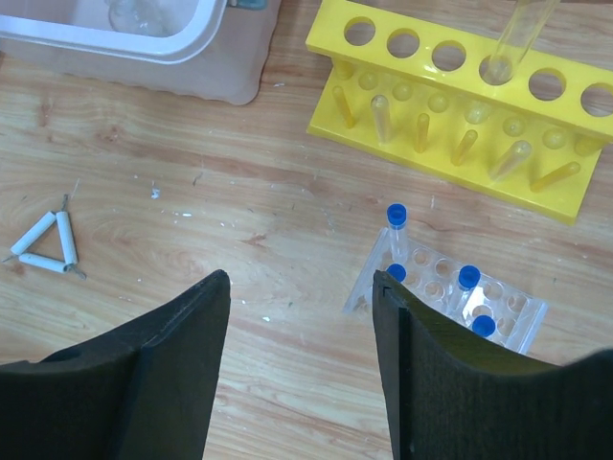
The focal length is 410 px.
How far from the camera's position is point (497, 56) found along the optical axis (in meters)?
0.239

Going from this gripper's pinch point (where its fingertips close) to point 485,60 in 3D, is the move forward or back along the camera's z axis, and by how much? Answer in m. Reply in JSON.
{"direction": "forward", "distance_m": 0.117}

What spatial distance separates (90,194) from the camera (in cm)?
42.6

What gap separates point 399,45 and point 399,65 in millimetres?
21

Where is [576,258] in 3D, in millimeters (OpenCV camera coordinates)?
(215, 23, 320)

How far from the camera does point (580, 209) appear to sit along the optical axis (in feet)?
1.058

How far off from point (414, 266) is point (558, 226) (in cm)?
12.0

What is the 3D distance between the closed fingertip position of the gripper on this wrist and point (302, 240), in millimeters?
222

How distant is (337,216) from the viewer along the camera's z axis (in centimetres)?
36.6

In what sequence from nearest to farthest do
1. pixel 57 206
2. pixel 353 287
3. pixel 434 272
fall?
pixel 434 272
pixel 353 287
pixel 57 206

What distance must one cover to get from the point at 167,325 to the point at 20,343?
43.3cm

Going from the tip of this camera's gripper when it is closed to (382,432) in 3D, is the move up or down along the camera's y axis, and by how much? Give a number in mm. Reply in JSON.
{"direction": "down", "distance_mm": 149}

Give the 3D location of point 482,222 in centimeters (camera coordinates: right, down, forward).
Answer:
(14.6, -0.6, 33.9)

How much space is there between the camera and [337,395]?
35.0cm

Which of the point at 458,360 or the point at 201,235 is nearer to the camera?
the point at 458,360

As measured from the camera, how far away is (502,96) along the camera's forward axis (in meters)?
0.258

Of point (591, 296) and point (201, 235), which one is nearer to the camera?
point (591, 296)

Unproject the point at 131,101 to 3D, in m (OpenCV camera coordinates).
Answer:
(-0.180, -0.133, 0.427)

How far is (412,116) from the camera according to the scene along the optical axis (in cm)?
34.7

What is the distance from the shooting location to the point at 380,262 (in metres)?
0.342

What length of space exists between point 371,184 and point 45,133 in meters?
0.354

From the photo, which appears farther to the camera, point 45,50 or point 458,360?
point 45,50

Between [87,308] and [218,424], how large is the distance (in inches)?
6.86

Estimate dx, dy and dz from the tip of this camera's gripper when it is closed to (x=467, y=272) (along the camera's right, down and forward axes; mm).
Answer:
(105, 9, 111)

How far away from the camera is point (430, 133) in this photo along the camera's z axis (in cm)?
34.2

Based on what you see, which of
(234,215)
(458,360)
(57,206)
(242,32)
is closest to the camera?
(458,360)

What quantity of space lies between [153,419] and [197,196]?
1.097ft
